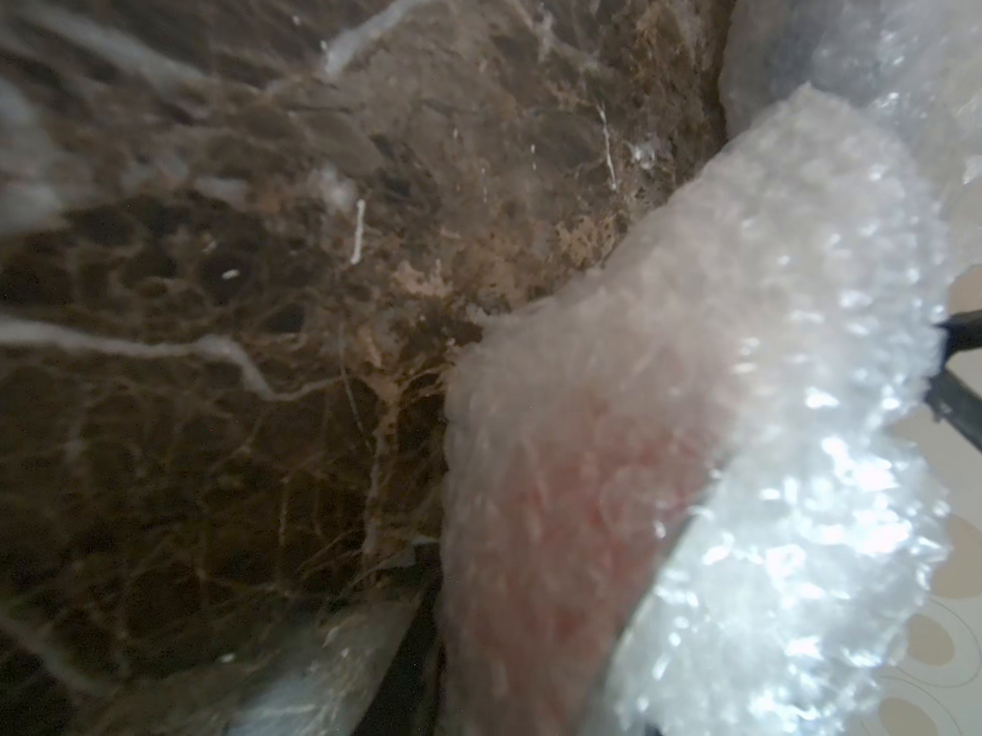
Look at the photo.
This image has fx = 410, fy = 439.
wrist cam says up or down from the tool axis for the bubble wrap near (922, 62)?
Up

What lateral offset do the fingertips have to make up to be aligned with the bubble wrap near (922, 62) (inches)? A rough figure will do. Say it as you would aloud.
Right by five inches

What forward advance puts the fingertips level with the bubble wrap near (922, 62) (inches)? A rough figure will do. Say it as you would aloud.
Three inches

